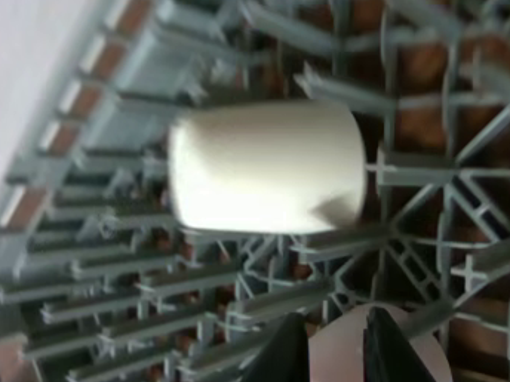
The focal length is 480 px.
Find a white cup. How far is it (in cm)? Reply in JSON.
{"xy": [266, 159], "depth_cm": 21.9}
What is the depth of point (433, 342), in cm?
25.4
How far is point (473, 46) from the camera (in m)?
0.253
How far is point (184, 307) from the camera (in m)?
0.368
